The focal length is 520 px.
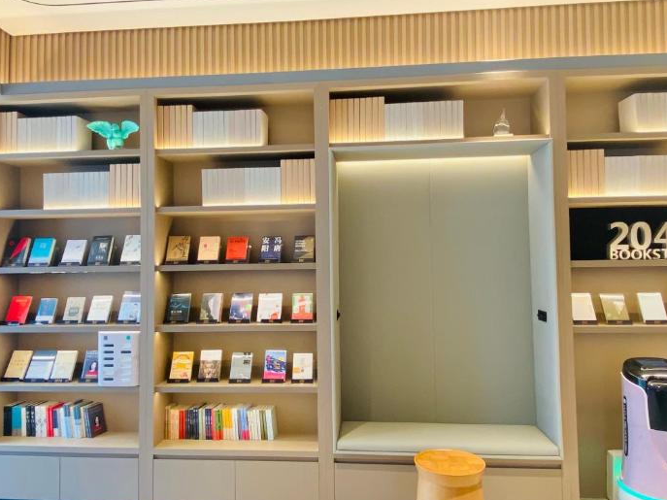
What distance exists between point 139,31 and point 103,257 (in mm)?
1703

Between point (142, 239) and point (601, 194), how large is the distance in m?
3.08

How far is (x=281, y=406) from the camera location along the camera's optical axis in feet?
12.4

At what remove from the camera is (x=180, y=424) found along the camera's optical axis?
3635mm

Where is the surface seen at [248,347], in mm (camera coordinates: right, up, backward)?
(-639, -722, -3837)

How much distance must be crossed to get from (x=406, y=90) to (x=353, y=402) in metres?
2.27

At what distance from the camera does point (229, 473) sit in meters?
3.41

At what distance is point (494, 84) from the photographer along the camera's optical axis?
343 cm

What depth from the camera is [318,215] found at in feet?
11.3

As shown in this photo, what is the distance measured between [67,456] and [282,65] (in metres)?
3.10

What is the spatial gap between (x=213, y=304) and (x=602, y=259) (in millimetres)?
2657

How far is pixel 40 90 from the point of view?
371 cm

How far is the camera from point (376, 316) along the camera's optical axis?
384 centimetres

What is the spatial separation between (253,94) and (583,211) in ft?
7.80

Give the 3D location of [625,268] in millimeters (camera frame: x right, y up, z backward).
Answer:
(2034, -127, -3654)

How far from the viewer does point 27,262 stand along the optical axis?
369 centimetres

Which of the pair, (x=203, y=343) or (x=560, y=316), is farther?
(x=203, y=343)

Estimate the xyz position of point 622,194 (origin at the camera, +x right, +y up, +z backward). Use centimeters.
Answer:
(188, 36, -341)

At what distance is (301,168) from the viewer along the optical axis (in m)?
3.54
